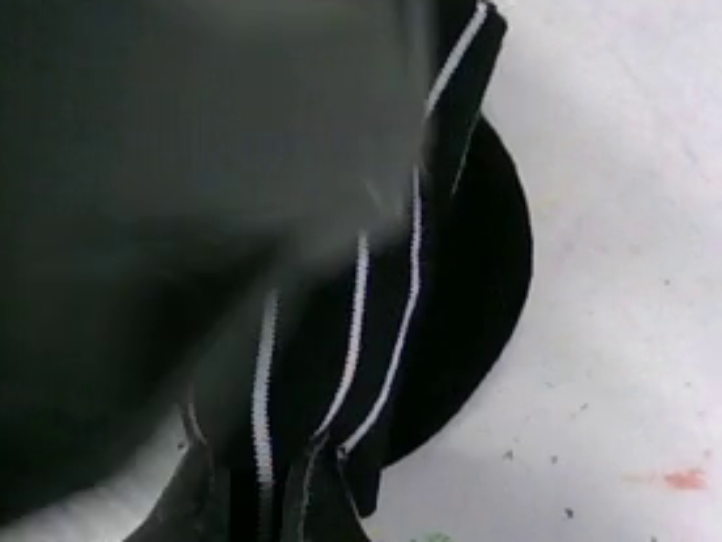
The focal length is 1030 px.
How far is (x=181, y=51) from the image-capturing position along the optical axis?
0.215 feet

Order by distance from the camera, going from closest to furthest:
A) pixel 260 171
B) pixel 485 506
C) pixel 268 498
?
pixel 260 171 < pixel 268 498 < pixel 485 506

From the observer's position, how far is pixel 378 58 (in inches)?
3.41

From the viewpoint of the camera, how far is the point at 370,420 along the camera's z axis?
0.141 m

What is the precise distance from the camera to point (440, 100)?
146 millimetres

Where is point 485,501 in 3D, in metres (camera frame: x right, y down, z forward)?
(0.019, 0.036, 0.161)

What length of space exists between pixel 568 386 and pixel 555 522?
0.84 inches

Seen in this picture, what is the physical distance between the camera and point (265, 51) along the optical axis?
73 millimetres

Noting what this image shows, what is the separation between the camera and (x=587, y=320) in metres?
0.163

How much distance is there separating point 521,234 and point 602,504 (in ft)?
0.144

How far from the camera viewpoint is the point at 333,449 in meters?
0.135

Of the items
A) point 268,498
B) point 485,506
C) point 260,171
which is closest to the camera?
point 260,171

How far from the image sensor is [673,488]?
161 millimetres

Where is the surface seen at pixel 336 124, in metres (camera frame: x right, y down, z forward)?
(-0.002, -0.012, 0.085)

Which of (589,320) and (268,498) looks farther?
(589,320)

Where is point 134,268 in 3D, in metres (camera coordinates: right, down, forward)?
(-0.015, 0.000, 0.067)

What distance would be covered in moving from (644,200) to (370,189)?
0.081 m

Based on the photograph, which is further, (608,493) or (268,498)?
(608,493)

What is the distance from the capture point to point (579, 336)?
6.40 inches

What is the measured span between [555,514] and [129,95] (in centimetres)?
11.8

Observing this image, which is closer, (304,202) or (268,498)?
(304,202)

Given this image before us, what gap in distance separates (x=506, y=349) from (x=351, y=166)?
0.079m
